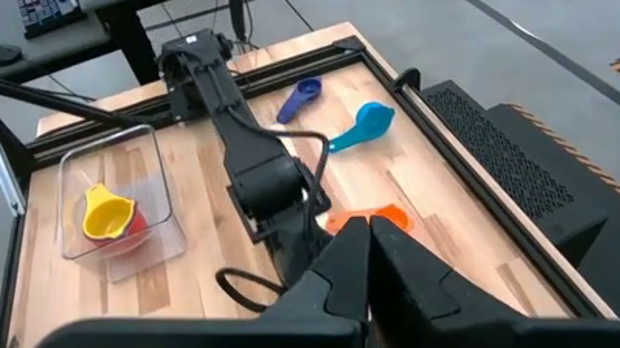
Estimate the extra distance from the camera to pixel 339,59 compared with pixel 517,236. Measure in m. -> 0.351
What is the distance between the camera and pixel 595,3? Measure in m. -> 2.479
Identify whichever of pixel 490,130 and pixel 200,91 lies farther from the camera. -> pixel 490,130
Which one is closer up, pixel 333,0 or pixel 566,148? -> pixel 566,148
What is the direct line distance between pixel 339,59 and pixel 200,91? Measure in m. -> 0.540
